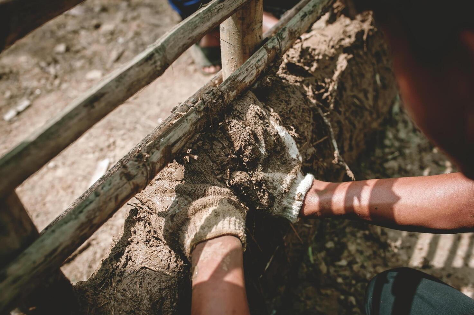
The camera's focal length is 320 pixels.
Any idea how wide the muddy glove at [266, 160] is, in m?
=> 0.106
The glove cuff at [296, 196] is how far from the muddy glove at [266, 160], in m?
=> 0.070
